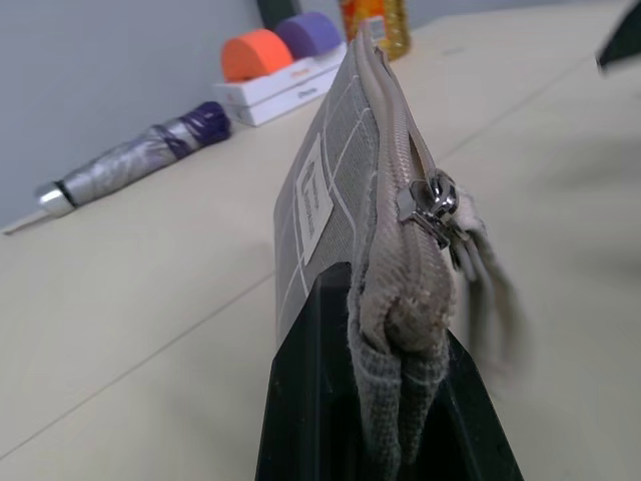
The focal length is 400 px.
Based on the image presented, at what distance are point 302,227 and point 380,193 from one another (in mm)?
74

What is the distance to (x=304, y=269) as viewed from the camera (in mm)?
139

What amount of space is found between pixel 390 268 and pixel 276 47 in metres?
0.54

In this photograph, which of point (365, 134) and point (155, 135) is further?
point (155, 135)

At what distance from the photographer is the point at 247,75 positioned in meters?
0.54

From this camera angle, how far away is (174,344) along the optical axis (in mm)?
221

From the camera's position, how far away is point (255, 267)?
263 mm

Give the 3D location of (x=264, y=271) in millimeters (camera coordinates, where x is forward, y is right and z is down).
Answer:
(257, -35, 19)

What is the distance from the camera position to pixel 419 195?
0.07 meters

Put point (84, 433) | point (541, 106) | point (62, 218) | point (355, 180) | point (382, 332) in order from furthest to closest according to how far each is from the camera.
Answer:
point (62, 218)
point (541, 106)
point (84, 433)
point (355, 180)
point (382, 332)

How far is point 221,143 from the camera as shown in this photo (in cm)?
52.1

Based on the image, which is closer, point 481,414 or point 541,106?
point 481,414

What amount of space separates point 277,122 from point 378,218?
486 mm

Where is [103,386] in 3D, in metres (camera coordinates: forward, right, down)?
(0.208, -0.115, 0.077)

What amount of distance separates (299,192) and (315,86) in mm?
441

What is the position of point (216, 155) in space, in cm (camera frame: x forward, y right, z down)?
(48.9, -12.7, -10.7)

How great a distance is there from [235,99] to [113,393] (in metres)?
0.43

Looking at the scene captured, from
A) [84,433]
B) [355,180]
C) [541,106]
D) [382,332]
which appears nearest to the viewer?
[382,332]

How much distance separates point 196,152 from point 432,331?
1.695 ft

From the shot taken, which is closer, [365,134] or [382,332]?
[382,332]

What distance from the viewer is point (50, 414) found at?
202 millimetres

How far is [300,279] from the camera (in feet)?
0.46

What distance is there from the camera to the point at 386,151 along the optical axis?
93 millimetres
